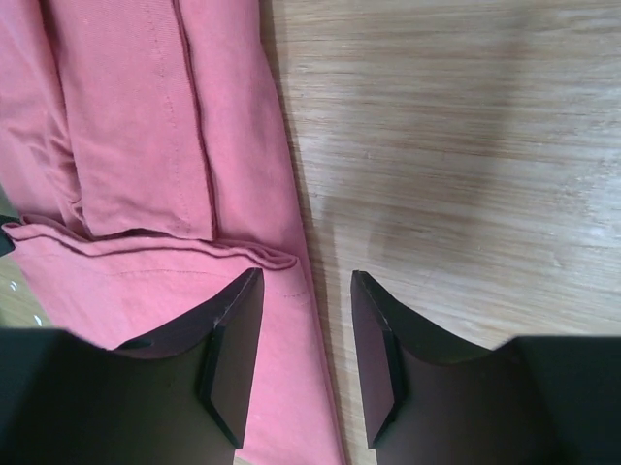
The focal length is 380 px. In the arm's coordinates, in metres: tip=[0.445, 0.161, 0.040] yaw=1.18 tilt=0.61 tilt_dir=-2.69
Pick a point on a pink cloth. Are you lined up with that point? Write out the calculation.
Pink cloth: at (147, 176)
Going straight down, the gripper lands at: (329, 251)
Gap right in the image ≈ -0.092 m
Gap up in the image ≈ 0.024 m
Image right, in the arm's axes = (cos(yaw), sin(yaw)) = (cos(1.18), sin(1.18)) = (0.381, 0.925)
Image up, in the arm's axes = (-sin(yaw), cos(yaw)) = (-0.925, 0.381)
Move = gap right * image right + gap up * image up = -0.092 * (0.381, 0.925) + 0.024 * (-0.925, 0.381) = (-0.057, -0.076) m
Target = tip + move = (0.445, 0.161) + (-0.057, -0.076) = (0.388, 0.085) m
Distance to move = sqrt((-0.057)^2 + (-0.076)^2) = 0.095 m
Lined up (within 0.02 m)? 0.095 >= 0.02, so no
